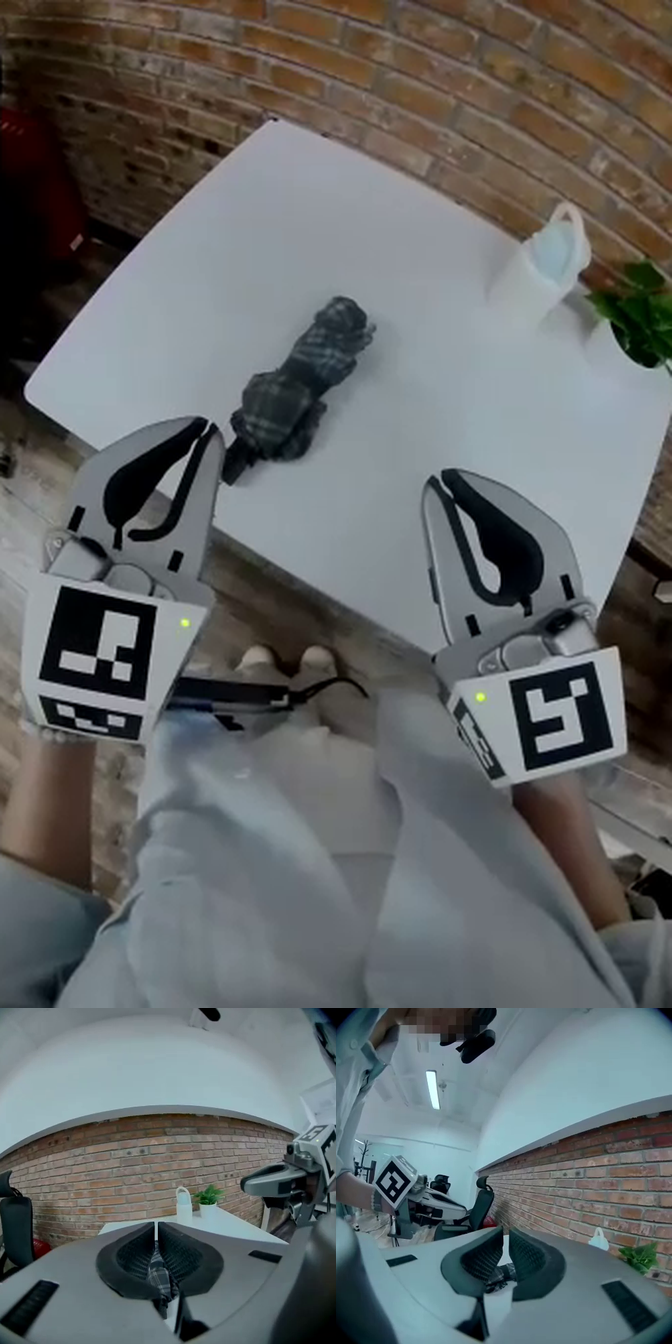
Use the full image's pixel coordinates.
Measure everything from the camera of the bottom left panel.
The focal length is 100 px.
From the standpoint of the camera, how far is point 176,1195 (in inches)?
22.38

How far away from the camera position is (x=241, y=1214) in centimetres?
85.4

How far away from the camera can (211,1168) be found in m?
0.758

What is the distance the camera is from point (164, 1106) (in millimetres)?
531

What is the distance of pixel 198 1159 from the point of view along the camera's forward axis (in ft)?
2.403

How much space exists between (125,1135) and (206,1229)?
0.744m

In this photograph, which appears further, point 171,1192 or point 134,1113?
point 171,1192

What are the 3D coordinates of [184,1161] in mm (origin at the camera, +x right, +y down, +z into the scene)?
(111, -101, 710)

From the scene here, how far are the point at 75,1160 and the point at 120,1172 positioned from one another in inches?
14.19

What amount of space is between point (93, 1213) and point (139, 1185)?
0.403m

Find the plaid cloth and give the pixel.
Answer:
(160,1277)

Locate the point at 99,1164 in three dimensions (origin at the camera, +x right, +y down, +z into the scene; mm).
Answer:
(-456, -79, 590)

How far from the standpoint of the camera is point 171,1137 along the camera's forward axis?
68.4 centimetres

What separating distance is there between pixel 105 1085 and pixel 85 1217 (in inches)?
36.14

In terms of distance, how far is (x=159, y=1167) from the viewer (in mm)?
675

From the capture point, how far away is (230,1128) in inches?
31.11
